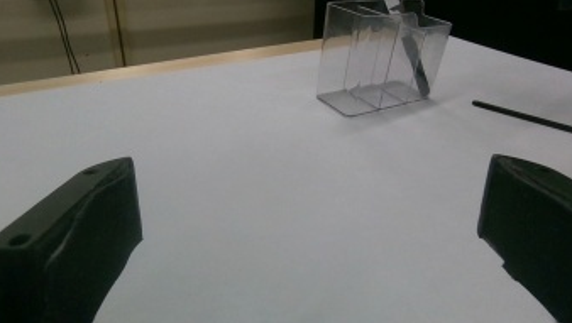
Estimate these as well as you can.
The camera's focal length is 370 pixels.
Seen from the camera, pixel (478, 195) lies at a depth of 28.2 cm.
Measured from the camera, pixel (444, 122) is 37.8 cm away.
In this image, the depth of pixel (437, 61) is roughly 39.5 cm.
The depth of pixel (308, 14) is 176.4 cm.
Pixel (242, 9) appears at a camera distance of 155.9 cm.
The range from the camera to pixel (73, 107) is 34.0 cm.
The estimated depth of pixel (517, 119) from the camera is 39.9 cm.
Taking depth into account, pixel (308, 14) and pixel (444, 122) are 154.5 cm apart.
